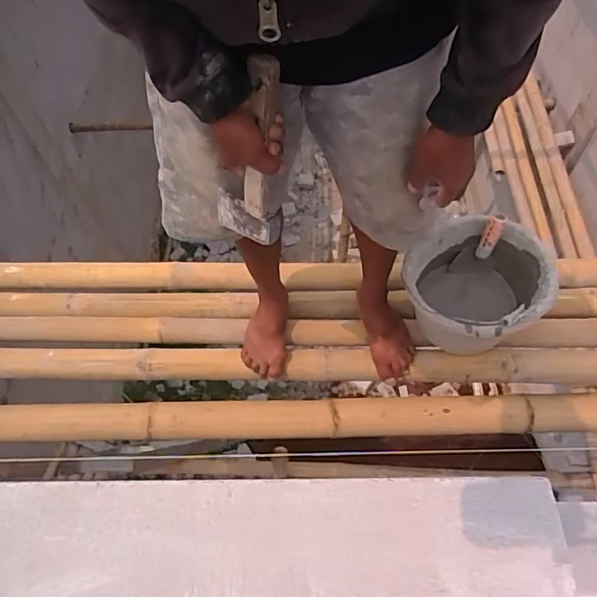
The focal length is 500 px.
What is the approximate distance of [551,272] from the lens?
0.958 m

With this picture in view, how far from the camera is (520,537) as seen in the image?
1.391ft

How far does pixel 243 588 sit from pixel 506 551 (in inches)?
8.53

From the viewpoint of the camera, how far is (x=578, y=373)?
1.049 meters

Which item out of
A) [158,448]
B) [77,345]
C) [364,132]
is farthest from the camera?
[158,448]

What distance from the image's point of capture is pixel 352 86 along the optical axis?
55.4cm

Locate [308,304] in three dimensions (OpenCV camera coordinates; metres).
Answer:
(0.023, 0.012, 1.140)

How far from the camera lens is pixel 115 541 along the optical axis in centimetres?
43.0

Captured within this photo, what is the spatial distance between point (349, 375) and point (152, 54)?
30.43 inches

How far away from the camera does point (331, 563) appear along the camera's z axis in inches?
16.57

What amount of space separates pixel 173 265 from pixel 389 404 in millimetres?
591

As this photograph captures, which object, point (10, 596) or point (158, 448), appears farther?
point (158, 448)

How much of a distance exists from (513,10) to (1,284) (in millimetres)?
1214

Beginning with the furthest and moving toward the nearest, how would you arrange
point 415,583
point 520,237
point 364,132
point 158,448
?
point 158,448, point 520,237, point 364,132, point 415,583

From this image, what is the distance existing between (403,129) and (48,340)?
3.045 feet

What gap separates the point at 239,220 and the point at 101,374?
0.610 m

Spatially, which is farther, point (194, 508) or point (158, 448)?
point (158, 448)

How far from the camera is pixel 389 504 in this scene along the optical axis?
441 mm

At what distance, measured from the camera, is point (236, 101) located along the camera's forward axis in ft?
1.674

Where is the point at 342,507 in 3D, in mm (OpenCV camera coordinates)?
(38, 180, 441)

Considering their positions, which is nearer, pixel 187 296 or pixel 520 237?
pixel 520 237

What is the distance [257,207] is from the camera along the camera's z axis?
0.638m

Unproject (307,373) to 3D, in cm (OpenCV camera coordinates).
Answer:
(2.0, 16.1, 107.8)
